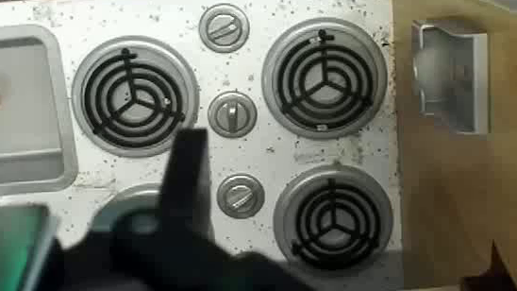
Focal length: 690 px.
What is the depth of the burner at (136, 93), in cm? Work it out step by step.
Real size ≈ 12.9 cm
Edge pixels: (91, 138), (176, 54)
Apparent size = √((176 - 91)² + (138 - 54)²) = 120 px
Distance from the camera = focal length · real size / apparent size = 690 · 12.9 / 120 = 74.2 cm
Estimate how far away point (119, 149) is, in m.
0.74
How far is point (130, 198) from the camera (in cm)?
75.7
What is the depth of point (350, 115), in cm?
75.7
